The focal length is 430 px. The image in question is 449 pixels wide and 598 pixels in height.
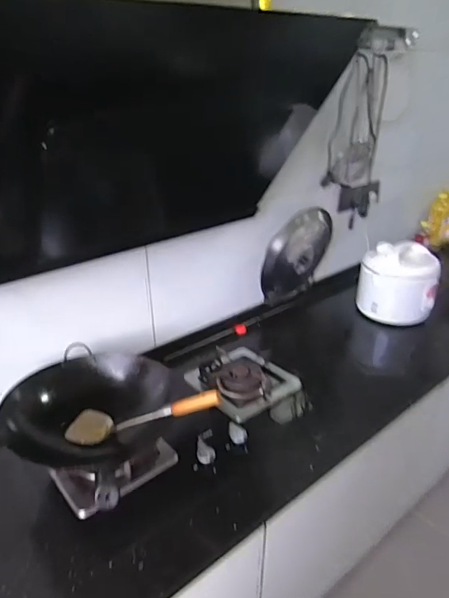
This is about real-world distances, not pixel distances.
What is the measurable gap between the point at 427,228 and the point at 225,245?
1355mm

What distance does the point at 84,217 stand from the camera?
42.52 inches

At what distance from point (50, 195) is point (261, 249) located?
673 millimetres

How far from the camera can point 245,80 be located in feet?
3.37

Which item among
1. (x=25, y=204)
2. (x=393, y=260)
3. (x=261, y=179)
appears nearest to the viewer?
(x=25, y=204)

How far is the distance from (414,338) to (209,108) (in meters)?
1.11

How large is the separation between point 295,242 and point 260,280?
0.19 meters

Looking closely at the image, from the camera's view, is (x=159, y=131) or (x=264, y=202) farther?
(x=264, y=202)

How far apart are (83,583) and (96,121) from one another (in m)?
0.96

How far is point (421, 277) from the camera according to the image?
4.912ft

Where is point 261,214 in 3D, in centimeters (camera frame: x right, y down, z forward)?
(10.5, -24.0, 127.3)

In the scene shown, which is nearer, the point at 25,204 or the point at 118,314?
the point at 25,204

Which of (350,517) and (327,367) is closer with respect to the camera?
(350,517)

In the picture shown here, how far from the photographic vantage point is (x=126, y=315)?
1.22 m

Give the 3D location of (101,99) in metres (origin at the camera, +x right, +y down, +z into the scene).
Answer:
(-0.281, -0.450, 1.015)

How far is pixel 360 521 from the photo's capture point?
5.207 ft

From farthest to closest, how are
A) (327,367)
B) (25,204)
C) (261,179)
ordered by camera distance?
(327,367), (261,179), (25,204)

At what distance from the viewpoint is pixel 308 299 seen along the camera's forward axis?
5.788 feet

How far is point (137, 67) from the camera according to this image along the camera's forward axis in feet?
3.33

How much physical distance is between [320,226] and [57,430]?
1.13m

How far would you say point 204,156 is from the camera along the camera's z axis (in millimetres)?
1119

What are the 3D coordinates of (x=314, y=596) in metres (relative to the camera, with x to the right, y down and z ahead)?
(0.326, 1.075, 1.498)

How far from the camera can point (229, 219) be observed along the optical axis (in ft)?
4.09
